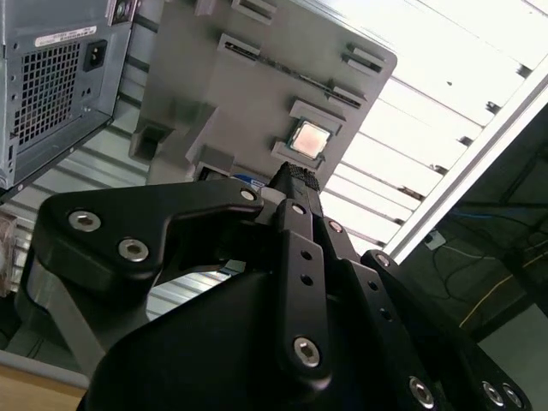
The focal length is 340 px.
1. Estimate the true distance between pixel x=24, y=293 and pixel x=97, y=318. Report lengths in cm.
They're about 2.7 cm apart.
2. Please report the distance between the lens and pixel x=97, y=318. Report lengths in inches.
Close to 2.7 in.
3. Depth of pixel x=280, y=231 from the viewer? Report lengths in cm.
About 10.7 cm from the camera.
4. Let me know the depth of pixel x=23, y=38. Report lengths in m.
0.180 m.
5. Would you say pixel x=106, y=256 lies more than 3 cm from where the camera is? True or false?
true
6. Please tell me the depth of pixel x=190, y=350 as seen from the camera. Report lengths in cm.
Close to 6.4 cm.
